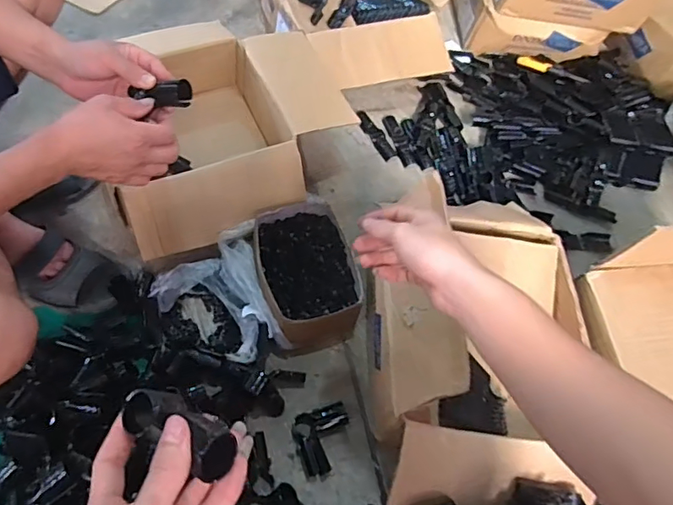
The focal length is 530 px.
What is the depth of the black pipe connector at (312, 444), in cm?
76.0
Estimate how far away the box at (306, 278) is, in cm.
87.5
